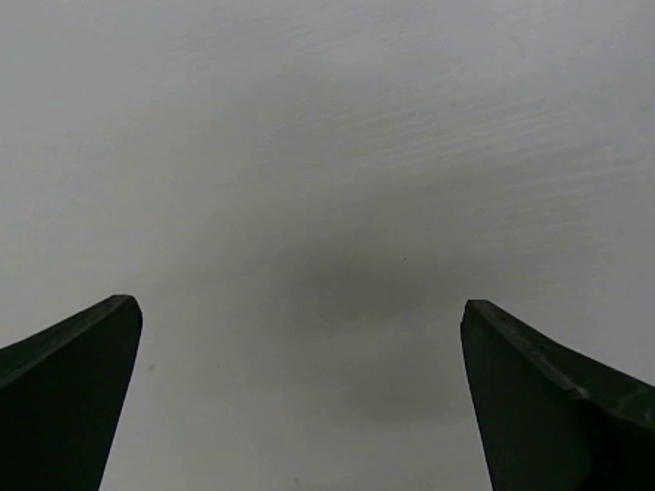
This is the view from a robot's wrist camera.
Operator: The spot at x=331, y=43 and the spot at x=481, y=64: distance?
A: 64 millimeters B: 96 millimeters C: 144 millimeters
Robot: A
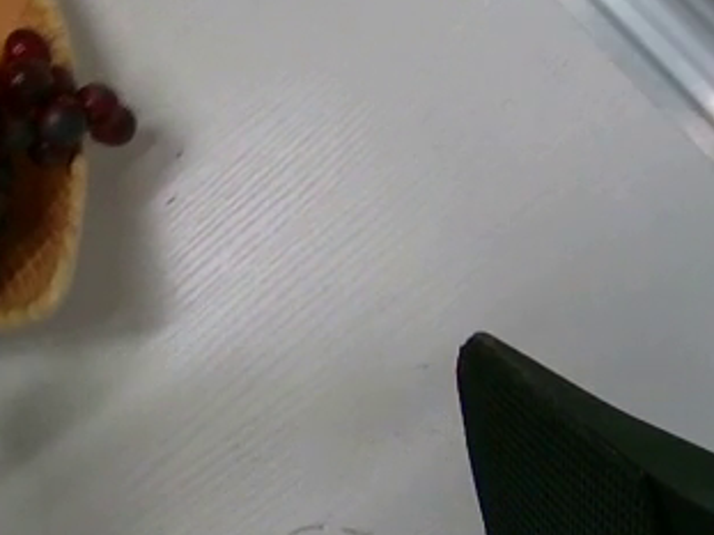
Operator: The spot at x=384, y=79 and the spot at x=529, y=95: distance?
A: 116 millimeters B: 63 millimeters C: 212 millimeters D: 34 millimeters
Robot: B
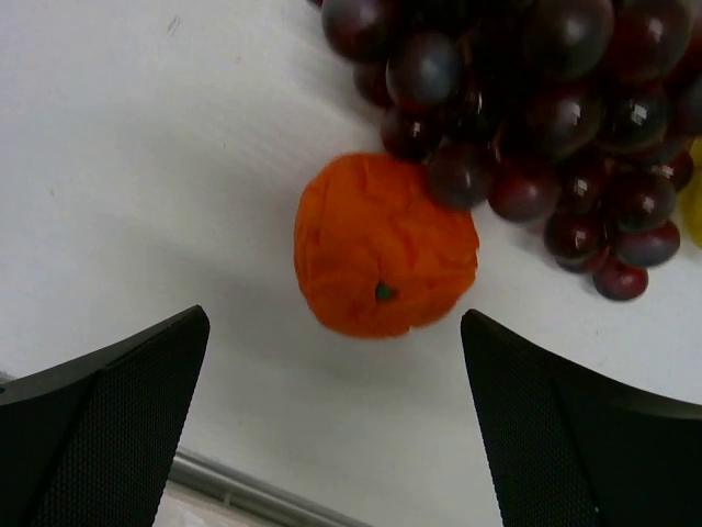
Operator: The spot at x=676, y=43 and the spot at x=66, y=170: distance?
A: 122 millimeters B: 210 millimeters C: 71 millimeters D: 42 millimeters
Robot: B
